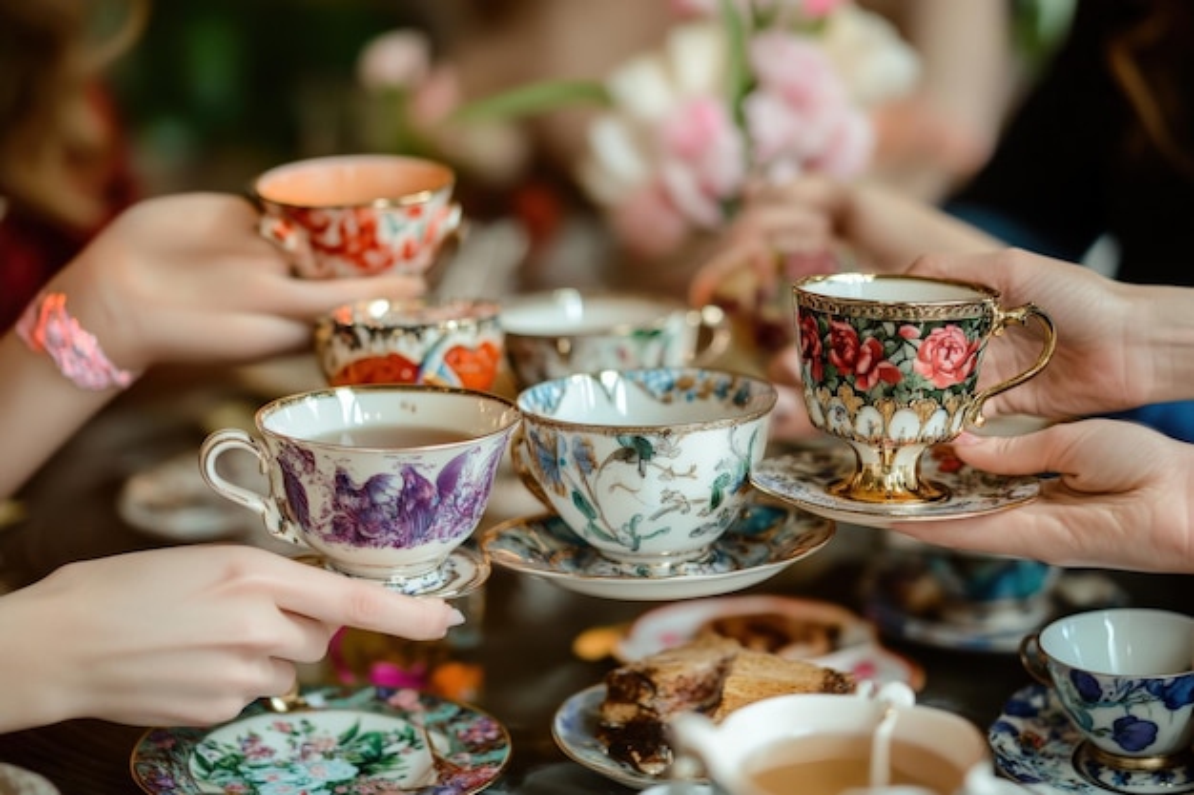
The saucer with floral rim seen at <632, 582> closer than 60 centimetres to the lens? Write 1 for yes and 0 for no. 0
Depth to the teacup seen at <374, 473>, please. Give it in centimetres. 87.3 centimetres from the camera.
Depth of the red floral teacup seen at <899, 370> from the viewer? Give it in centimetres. Estimated at 90.6 centimetres.
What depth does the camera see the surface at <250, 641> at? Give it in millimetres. It's 851 millimetres away.
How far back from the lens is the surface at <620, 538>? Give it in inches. Close to 36.5 inches.
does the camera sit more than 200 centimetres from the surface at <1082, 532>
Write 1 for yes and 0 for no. 0
